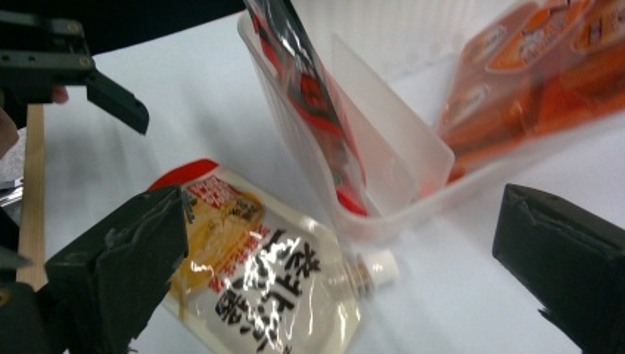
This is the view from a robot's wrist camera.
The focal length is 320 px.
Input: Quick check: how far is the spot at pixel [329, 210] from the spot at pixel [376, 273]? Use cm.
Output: Roughly 5.4 centimetres in a straight line.
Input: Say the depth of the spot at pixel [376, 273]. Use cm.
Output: About 17.2 centimetres.
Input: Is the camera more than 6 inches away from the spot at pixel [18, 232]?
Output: yes
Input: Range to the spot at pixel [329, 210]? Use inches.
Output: Around 8.3 inches.
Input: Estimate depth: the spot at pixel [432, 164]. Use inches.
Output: About 6.4 inches.
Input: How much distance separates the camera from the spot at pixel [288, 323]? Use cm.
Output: The spot at pixel [288, 323] sits about 16.5 centimetres away.
